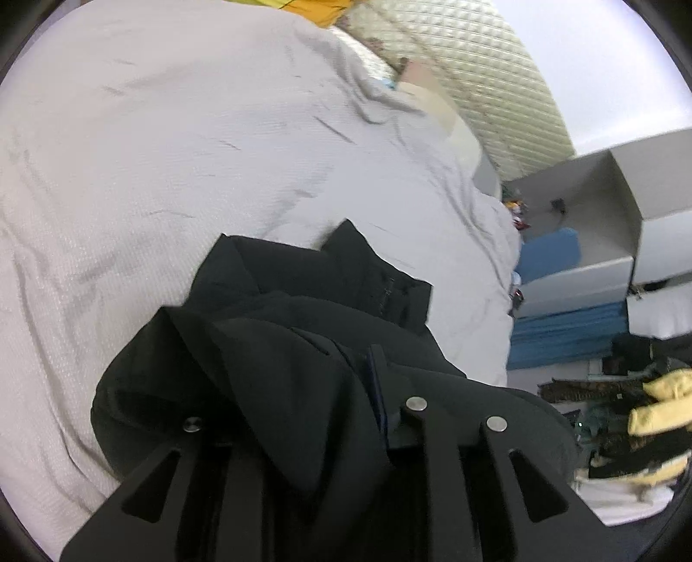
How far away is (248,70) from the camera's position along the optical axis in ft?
1.033

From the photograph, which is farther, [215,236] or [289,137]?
[289,137]

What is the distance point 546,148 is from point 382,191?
3.423 ft

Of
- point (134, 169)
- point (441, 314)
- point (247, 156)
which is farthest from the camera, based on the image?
point (441, 314)

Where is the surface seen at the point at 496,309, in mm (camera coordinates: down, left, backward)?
(81, -519, -796)

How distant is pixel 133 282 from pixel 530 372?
96.20 inches

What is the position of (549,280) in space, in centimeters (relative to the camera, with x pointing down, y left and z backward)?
(-2.9, -117.2, -118.8)

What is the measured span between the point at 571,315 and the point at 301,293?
217.3 centimetres

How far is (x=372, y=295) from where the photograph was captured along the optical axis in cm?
37.8

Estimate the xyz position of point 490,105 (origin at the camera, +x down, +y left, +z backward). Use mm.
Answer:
(-743, -605, -784)

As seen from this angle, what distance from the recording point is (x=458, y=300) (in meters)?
0.632

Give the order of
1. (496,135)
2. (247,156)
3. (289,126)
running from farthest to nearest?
(496,135)
(289,126)
(247,156)

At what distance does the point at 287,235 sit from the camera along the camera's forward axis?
357mm

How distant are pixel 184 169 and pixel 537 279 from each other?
1.591 meters

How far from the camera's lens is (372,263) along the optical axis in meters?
0.390

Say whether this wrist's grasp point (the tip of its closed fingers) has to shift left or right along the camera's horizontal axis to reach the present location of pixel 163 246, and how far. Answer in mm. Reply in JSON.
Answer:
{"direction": "left", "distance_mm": 202}

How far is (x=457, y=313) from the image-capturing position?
2.026ft

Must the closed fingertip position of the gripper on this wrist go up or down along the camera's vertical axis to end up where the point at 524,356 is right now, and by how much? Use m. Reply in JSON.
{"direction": "down", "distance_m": 0.557}

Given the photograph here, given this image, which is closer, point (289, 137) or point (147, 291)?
point (147, 291)

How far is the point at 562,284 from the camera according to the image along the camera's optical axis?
118.3cm

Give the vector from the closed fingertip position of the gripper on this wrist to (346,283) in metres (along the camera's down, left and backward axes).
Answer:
(-0.037, -0.003, -0.219)

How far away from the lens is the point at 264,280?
0.915ft

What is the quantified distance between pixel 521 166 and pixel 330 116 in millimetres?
1105

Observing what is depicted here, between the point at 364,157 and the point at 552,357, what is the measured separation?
2.109 metres

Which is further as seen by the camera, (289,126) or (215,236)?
(289,126)

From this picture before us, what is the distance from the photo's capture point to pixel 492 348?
2.434 ft

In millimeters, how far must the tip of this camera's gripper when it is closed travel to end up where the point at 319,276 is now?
201
